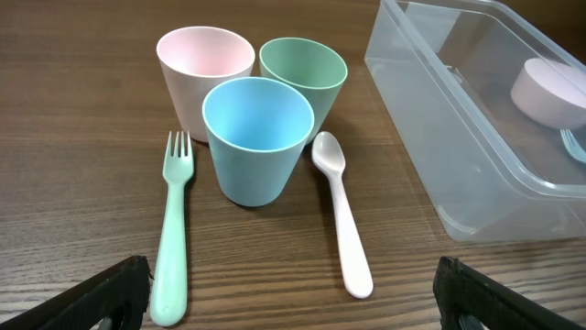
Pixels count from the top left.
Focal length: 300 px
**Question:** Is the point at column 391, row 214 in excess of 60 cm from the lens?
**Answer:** No.

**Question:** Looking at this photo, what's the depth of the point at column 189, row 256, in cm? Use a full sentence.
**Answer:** The estimated depth of the point at column 189, row 256 from the camera is 21.5 cm.

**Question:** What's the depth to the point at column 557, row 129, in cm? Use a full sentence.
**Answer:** The distance between the lens and the point at column 557, row 129 is 37.0 cm.

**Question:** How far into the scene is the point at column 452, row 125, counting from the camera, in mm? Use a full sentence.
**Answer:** The depth of the point at column 452, row 125 is 246 mm.

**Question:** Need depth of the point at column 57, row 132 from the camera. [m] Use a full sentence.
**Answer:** Looking through the camera, the point at column 57, row 132 is about 0.263 m away.

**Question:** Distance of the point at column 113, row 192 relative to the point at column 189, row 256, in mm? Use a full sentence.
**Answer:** In the real scene, the point at column 189, row 256 and the point at column 113, row 192 are separated by 84 mm, point to point.

